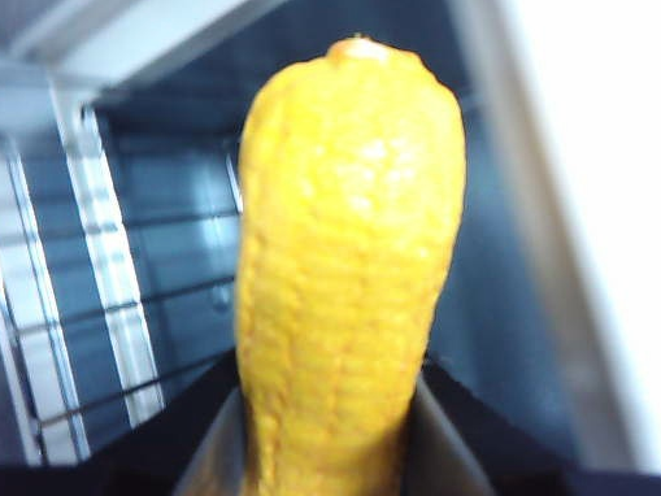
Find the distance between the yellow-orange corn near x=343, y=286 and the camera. 8.3 cm.
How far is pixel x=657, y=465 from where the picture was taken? 12.7 cm.
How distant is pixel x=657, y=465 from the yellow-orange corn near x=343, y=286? 9.2 cm.
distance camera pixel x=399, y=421 9.6 cm.
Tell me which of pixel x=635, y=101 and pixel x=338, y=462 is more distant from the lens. Pixel x=635, y=101.
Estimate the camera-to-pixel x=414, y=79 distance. 8.4 cm.
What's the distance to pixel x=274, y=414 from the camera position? 9.3 cm.
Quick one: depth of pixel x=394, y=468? 10.2 cm.
